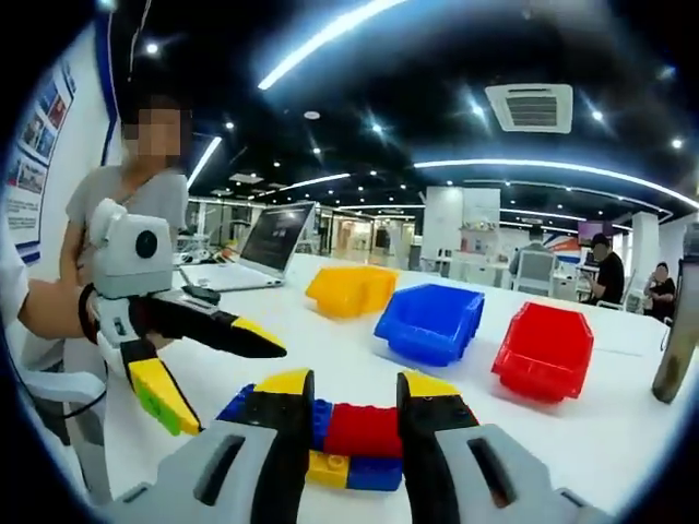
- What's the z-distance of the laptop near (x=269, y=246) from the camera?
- 71.6 cm
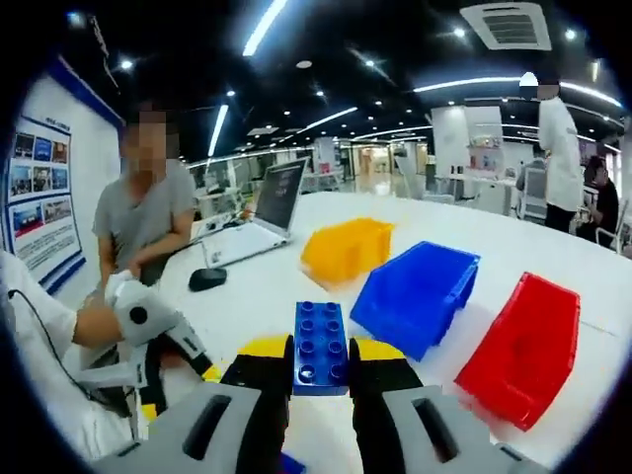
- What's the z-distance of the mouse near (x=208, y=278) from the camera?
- 40.6 cm
